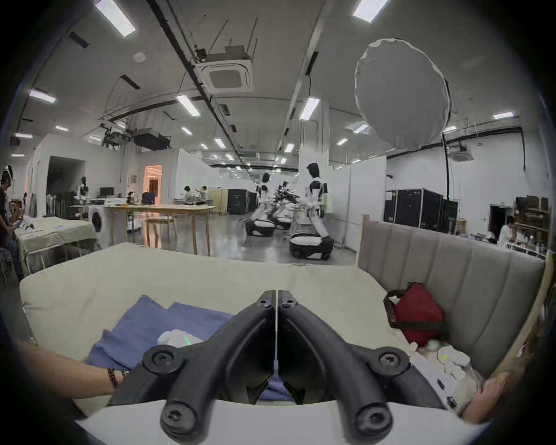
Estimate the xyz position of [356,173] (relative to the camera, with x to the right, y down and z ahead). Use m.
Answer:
(1.549, -0.966, 2.930)

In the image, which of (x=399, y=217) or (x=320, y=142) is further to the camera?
(x=320, y=142)

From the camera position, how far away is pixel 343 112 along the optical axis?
5.66 metres

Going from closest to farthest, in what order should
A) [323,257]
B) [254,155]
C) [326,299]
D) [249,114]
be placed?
[326,299] < [323,257] < [249,114] < [254,155]

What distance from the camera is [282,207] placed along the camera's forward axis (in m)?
5.09

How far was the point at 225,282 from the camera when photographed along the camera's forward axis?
2.499ft

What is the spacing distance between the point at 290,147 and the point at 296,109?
1722mm

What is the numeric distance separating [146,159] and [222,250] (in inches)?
273.54

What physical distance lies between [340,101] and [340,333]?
712.5 centimetres

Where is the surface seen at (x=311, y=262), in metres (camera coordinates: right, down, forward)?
(0.517, 0.603, 2.446)

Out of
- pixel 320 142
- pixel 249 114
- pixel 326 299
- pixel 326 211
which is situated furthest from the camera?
pixel 249 114

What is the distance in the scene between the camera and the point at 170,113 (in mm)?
5691

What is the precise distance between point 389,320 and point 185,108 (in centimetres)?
546.0

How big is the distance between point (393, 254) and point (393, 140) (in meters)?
0.89

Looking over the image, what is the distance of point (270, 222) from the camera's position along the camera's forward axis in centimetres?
404.5

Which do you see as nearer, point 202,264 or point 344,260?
point 202,264

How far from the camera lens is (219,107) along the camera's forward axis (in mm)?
5923

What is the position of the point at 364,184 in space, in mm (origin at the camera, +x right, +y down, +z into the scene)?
(1580, -694, 2706)

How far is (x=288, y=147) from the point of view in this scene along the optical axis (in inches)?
272.46

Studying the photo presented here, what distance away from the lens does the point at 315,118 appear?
5523 mm

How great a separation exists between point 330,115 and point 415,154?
13.867ft

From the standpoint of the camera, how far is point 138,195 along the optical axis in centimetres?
583.4
